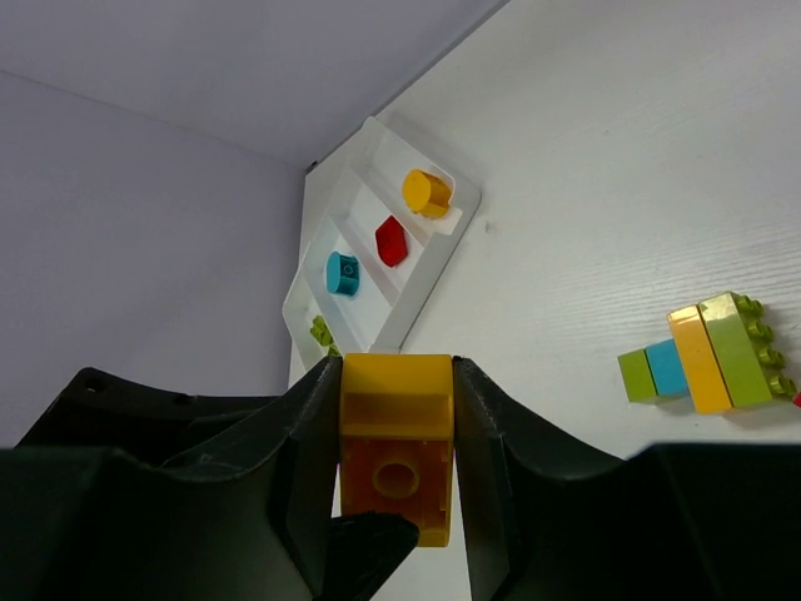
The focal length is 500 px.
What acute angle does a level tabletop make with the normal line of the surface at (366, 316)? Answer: 90°.
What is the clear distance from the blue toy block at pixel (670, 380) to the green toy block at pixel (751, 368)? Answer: 0.8 inches.
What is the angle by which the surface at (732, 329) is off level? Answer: 2°.
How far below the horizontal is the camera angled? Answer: 34°.
